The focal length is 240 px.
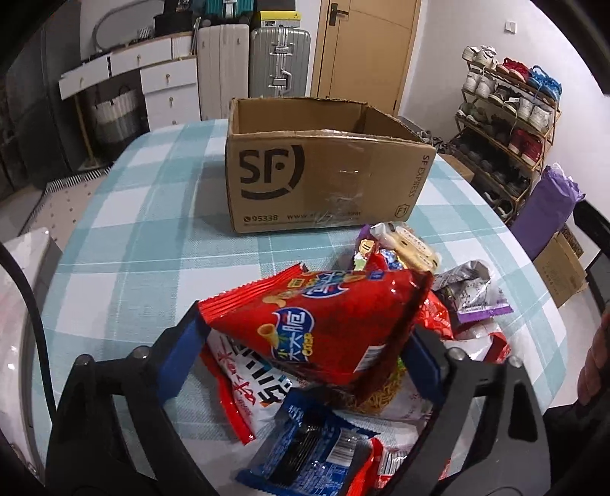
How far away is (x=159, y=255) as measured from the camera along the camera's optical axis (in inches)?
8.82

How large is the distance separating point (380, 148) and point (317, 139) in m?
0.061

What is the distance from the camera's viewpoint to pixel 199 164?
1.156 feet

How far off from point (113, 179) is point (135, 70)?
1.376 metres

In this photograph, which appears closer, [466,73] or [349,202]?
[349,202]

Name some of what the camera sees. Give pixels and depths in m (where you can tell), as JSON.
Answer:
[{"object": "big red chip bag", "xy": [324, 324], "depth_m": 0.101}, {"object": "open SF box", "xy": [324, 168], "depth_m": 0.204}, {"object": "blue wrapper", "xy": [305, 454]}, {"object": "red-and-white packet", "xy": [244, 385], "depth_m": 0.118}]

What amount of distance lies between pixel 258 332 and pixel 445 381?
87 mm

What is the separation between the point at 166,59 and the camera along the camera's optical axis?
953 millimetres

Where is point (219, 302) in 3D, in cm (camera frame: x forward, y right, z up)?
(12.0, -4.4, -3.4)

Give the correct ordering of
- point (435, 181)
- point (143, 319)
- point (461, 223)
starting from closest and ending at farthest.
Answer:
1. point (143, 319)
2. point (461, 223)
3. point (435, 181)

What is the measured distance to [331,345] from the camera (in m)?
0.100

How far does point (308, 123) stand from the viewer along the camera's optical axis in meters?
0.325

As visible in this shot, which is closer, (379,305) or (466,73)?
(379,305)

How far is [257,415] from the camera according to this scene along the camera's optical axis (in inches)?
4.48

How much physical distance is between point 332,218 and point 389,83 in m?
2.422

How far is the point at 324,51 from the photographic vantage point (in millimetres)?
1577

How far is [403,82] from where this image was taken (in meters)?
1.869

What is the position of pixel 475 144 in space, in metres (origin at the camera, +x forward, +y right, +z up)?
(1.287, 1.333, 0.716)
